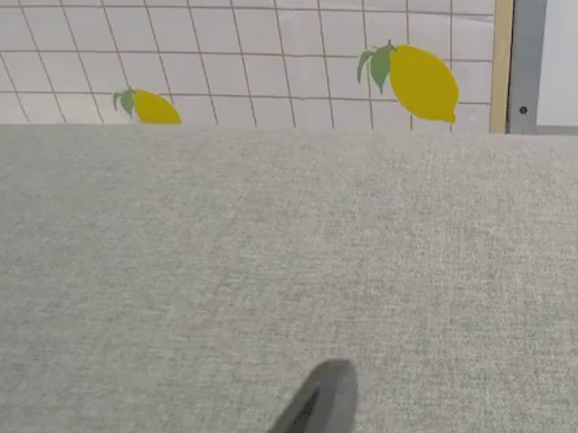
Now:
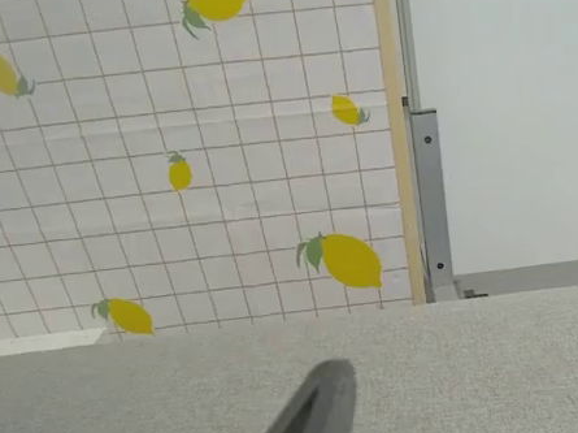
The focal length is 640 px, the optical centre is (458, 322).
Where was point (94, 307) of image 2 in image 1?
[116, 97]
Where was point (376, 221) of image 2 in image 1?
[460, 36]
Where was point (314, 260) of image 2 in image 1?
[379, 77]
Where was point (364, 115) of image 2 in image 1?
out of view
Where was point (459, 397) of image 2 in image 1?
out of view
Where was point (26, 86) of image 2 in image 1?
out of view
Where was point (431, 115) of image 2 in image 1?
out of view
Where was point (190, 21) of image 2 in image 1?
out of view
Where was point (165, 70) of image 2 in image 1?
out of view
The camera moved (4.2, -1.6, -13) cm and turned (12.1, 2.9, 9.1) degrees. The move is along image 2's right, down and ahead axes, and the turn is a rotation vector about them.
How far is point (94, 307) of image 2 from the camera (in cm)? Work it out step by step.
Same point in image 1: (116, 97)
Lens distortion: small
Corrected for the turn = (116, 97) rotated by (-12.1, -2.9, -9.1) degrees = (68, 293)
Shift in x = 68 - 94 = -26 px
Pixels from centre = 68 - 458 = -390 px
Depth = (focal length * move right - pixels from centre * move ahead) / shift = (640 * 4.2 - (-390) * (-13)) / (-26) = (2688 - 5070) / (-26) = -2382 / (-26) = 91.6 cm
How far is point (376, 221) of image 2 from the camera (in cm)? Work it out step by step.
Same point in image 1: (460, 36)
Lens distortion: small
Corrected for the turn = (460, 36) rotated by (-12.1, -2.9, -9.1) degrees = (396, 191)
Shift in y = 191 - 221 = -30 px
Pixels from centre = 191 - 322 = -131 px
Depth = (focal length * move down - pixels from centre * move ahead) / shift = (640 * (-1.6) - (-131) * (-13)) / (-30) = (-1024 - 1703) / (-30) = -2727 / (-30) = 90.9 cm
